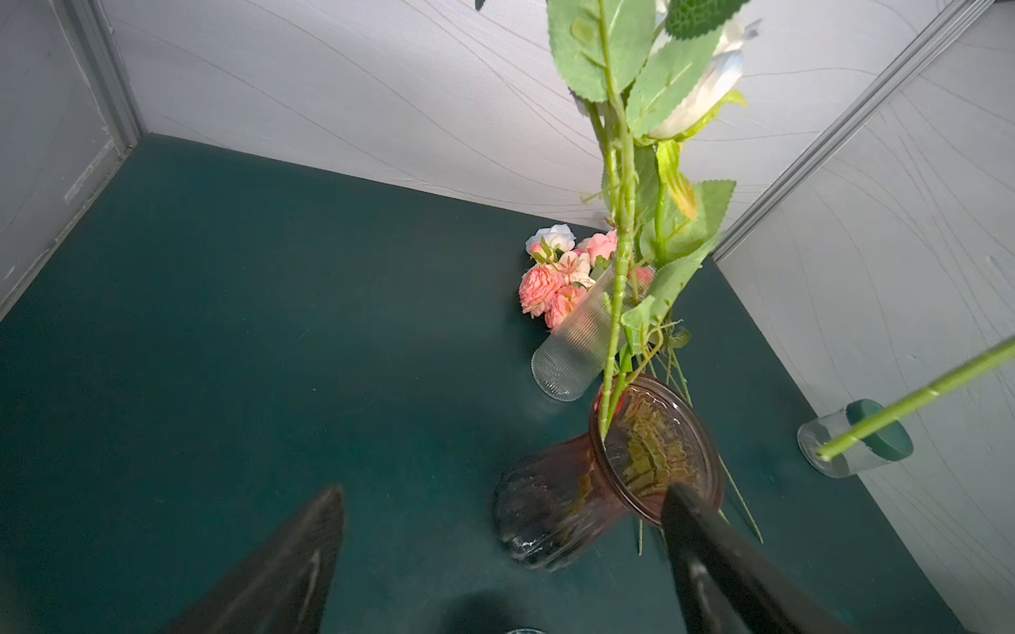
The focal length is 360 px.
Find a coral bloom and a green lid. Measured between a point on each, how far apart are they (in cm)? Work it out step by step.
Coral bloom: at (541, 282), depth ≈ 50.8 cm
Green lid: at (889, 443), depth ≈ 50.2 cm
Offset across the image ≈ 53.9 cm
Depth offset = 50.8 − 50.2 = 0.6 cm
Straight-line distance = √(offset across the image² + depth offset²) = √(53.9² + 0.6²) = 53.9 cm
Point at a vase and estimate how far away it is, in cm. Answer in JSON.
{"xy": [569, 492], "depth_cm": 27.3}
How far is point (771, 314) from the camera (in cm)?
80.0
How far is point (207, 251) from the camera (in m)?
0.437
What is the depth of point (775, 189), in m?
0.790
